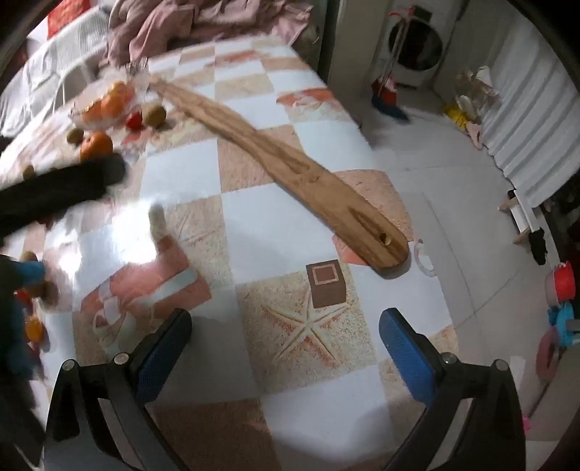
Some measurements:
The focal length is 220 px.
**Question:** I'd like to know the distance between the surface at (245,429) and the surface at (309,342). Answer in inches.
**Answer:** 2.4

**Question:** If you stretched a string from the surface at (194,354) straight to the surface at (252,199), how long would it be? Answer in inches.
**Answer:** 4.0

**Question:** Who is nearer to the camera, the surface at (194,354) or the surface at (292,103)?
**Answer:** surface at (194,354)

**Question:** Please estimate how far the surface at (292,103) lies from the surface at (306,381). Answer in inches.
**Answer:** 9.0

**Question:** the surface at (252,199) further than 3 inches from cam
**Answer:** yep

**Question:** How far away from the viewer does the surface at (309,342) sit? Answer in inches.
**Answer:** 4.3

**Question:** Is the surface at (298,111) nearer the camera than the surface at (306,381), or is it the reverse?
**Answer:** surface at (306,381)

